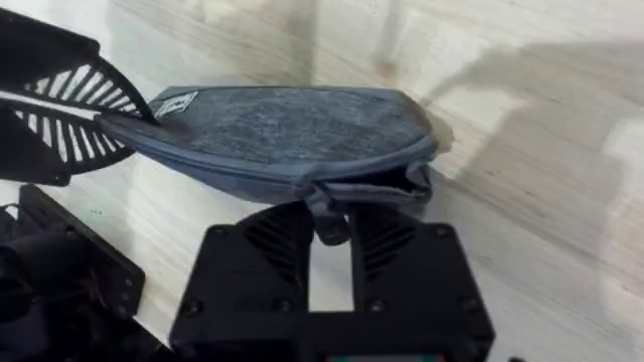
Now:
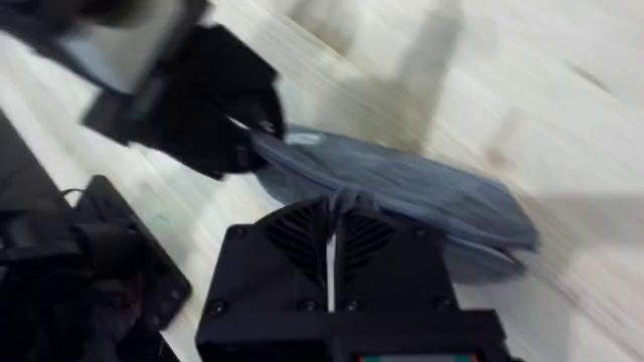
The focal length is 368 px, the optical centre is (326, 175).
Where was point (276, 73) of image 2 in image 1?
[96, 42]
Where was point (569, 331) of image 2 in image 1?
[494, 237]
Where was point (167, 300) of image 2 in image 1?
[125, 289]
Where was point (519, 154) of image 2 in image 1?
[410, 57]
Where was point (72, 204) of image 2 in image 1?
[16, 217]
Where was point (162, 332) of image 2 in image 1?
[135, 317]
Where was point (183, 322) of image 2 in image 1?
[148, 305]
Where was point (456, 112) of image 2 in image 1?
[335, 25]
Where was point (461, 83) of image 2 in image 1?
out of view
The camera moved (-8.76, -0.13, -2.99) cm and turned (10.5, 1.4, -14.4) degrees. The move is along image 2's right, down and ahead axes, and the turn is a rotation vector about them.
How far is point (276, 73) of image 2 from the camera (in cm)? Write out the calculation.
Match in image 1: (96, 42)
Lens distortion: small
Without the rotation = (96, 42) rotated by (-10.5, -1.4, 14.4) degrees = (128, 62)
Parallax in x = 128 - 276 = -148 px
Pixels from centre = 128 - 326 = -198 px
Depth = (focal length * move right - pixels from centre * move ahead) / parallax = (368 * (-8.76) - (-198) * (-2.99)) / (-148) = (-3223.68 - 592.02) / (-148) = -3815.7 / (-148) = 25.8 cm
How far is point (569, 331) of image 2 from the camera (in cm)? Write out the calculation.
Match in image 1: (494, 237)
Lens distortion: small
Without the rotation = (494, 237) rotated by (-10.5, -1.4, 14.4) degrees = (463, 349)
Parallax in x = 463 - 569 = -106 px
Pixels from centre = 463 - 326 = 137 px
Depth = (focal length * move right - pixels from centre * move ahead) / parallax = (368 * (-8.76) - 137 * (-2.99)) / (-106) = (-3223.68 - (-409.63)) / (-106) = -2814.05 / (-106) = 26.5 cm
